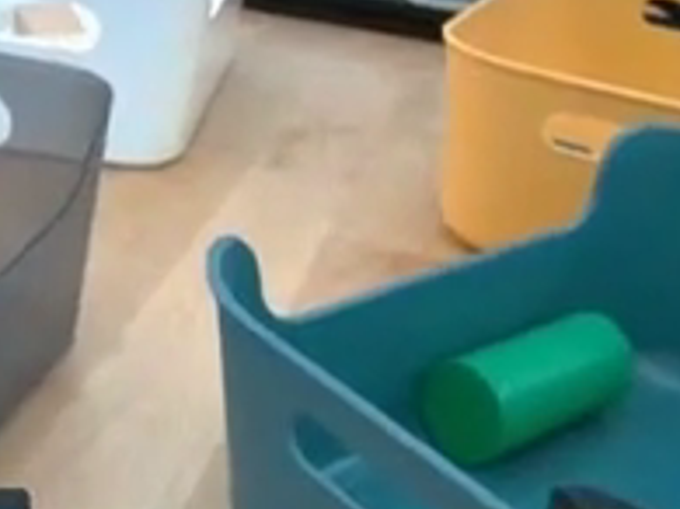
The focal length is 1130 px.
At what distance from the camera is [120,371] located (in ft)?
1.128

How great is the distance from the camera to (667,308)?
1.222ft

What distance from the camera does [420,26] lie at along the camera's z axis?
27.16 inches

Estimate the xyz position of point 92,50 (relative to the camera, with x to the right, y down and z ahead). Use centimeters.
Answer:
(-9.9, -8.1, 44.8)

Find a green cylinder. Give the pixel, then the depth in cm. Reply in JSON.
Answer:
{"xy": [521, 381], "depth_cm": 31.8}

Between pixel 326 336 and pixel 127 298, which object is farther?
pixel 127 298

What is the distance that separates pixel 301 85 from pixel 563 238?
0.268 meters

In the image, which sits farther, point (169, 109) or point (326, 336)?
point (169, 109)

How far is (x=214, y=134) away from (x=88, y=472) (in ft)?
0.824

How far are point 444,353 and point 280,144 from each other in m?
0.215

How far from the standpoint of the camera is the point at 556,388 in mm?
328

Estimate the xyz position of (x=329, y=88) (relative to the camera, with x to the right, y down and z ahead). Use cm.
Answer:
(-0.8, -8.4, 59.3)

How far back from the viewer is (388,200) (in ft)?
1.586

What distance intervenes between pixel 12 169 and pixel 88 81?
43mm

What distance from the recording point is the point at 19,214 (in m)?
0.360

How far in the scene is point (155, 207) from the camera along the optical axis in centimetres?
44.8

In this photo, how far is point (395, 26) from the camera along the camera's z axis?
0.694m

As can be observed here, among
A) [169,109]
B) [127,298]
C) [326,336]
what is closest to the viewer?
[326,336]
